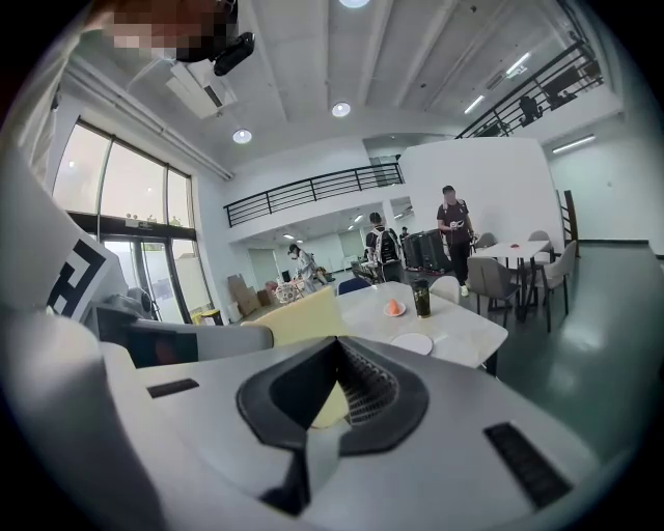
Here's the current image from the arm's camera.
Out of pixel (x=432, y=242) and pixel (x=336, y=245), which is closer in?

It's pixel (x=432, y=242).

Quick one: depth of pixel (x=303, y=167)?

Around 14.5 feet.

How far into the scene is pixel (x=466, y=233), counting from the camera?

Looks like 7.6 feet.

Next, the distance between pixel (x=276, y=168) and pixel (x=303, y=167).

Roughly 2.9 feet in a straight line.

Determine whether pixel (x=276, y=168) is positioned farther from the camera than pixel (x=449, y=154). Answer yes or no.

Yes.

Work out how far pixel (x=449, y=154) is from pixel (x=440, y=148).

They're about 1.0 feet apart.

